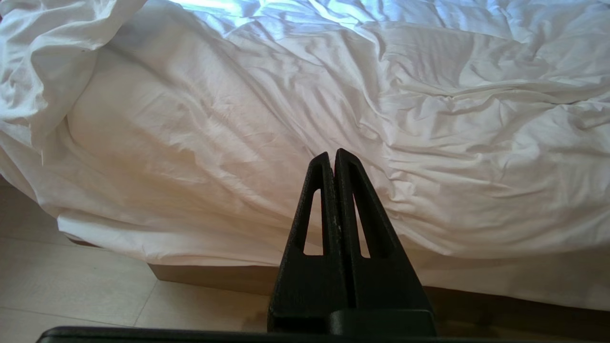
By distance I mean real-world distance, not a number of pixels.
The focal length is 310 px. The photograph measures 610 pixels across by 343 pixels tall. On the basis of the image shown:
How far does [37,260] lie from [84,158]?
27.85 inches

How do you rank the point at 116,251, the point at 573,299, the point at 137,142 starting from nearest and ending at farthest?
the point at 137,142 → the point at 573,299 → the point at 116,251

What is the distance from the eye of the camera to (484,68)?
521 millimetres

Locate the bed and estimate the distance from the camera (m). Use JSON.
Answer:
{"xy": [214, 279], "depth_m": 0.808}

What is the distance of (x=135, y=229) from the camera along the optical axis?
23.86 inches

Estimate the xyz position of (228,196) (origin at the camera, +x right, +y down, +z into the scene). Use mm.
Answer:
(-104, 26, 435)

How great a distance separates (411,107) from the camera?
0.43m

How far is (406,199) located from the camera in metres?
0.39

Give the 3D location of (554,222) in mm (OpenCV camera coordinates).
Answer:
(298, 53, 368)

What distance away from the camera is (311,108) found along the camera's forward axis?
42.8 cm

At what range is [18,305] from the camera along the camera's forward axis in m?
0.83

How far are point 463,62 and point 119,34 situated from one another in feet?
1.88

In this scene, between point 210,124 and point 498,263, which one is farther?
point 498,263

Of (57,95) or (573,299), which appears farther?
(573,299)

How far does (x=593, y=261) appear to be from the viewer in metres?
0.44

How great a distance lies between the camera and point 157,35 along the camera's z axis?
47.6cm

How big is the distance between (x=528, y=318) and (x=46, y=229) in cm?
138.7

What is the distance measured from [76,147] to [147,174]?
0.12 metres
